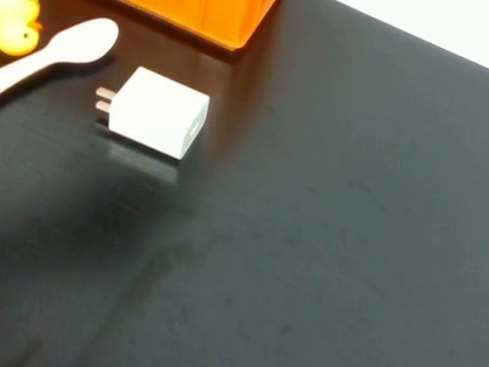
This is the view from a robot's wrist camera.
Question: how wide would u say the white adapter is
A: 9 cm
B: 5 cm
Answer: B

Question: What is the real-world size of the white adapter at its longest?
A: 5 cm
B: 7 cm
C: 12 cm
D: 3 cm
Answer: B

